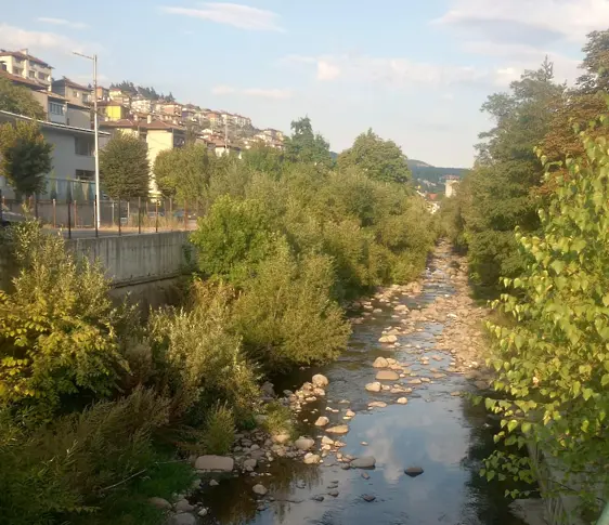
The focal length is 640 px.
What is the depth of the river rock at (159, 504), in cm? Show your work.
Endpoints: (149, 500), (171, 505)
True size ≈ 39.9 cm
Size in the image = sqrt((171 - 149)^2 + (505 - 500)^2) = 23 px
Distance = focal length * true size / size in the image = 640 * 39.9 / 23 = 1110.3 cm
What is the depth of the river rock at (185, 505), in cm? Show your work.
Endpoints: (174, 506), (193, 506)
True size ≈ 35.0 cm
Size in the image = 193 - 174 = 19 px
Distance = focal length * true size / size in the image = 640 * 35.0 / 19 = 1178.9 cm
